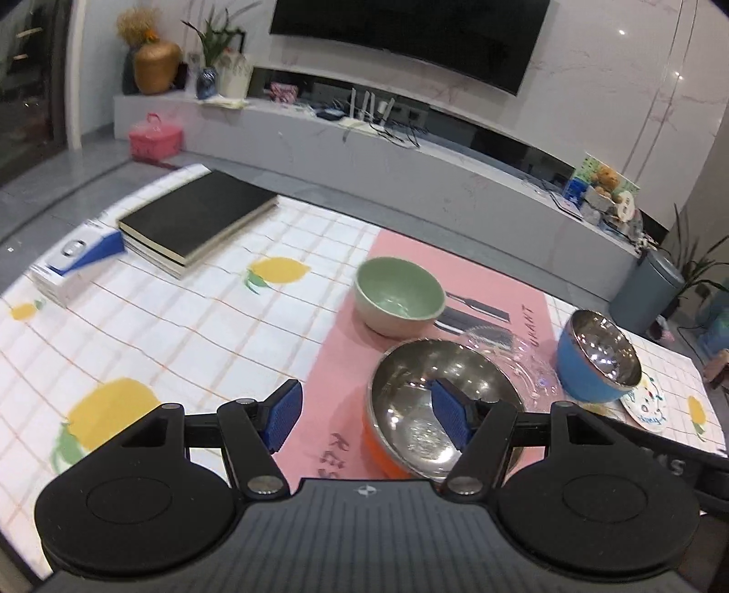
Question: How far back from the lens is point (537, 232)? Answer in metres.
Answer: 1.37 meters

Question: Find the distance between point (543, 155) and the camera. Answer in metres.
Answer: 1.40 meters

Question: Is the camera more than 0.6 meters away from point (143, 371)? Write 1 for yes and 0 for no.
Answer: 0

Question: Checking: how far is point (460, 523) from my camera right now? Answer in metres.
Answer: 0.05 meters

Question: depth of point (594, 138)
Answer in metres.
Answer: 1.22 meters

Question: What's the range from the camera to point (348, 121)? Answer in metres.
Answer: 1.38 meters

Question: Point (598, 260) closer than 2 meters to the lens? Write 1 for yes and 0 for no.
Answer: 1

